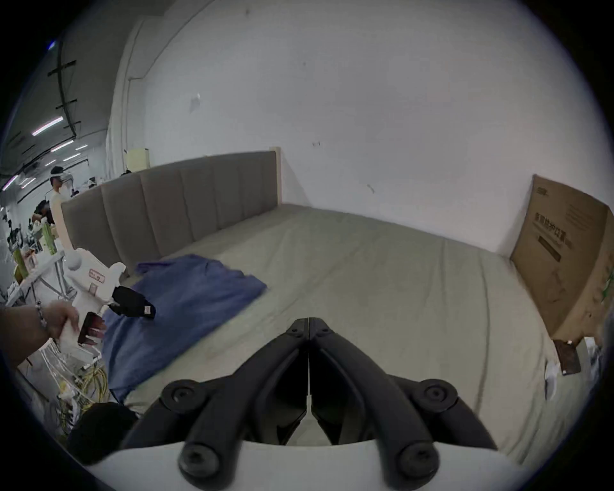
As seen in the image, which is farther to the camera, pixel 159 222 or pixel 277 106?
pixel 277 106

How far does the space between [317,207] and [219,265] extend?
74.0 cm

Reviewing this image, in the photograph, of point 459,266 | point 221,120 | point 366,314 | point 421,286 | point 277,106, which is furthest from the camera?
point 221,120

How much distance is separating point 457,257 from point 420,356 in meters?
0.542

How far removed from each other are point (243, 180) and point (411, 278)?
0.866 m

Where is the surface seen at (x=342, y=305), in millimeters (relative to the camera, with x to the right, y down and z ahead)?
(83, 140, 405)

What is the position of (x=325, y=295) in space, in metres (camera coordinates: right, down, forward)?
(0.046, 0.122, 0.438)

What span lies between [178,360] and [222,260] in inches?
14.52

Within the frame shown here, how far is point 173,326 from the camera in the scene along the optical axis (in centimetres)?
31.9

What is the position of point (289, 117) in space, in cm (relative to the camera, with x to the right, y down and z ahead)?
(-10.6, -78.1, 92.8)

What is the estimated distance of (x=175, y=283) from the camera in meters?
0.452

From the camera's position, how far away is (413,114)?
2.003ft

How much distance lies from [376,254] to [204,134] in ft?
5.932

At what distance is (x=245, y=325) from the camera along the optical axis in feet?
1.144

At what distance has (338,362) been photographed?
0.065 m

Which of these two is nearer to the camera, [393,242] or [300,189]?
[393,242]

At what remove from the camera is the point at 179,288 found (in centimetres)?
43.3

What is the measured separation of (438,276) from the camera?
49.0 centimetres

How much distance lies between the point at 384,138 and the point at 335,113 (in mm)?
298

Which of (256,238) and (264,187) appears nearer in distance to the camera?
(256,238)

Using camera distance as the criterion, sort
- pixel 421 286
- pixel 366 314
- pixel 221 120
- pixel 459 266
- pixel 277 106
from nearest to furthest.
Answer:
pixel 366 314, pixel 421 286, pixel 459 266, pixel 277 106, pixel 221 120

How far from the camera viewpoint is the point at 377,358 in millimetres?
280

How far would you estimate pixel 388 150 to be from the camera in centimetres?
76.2
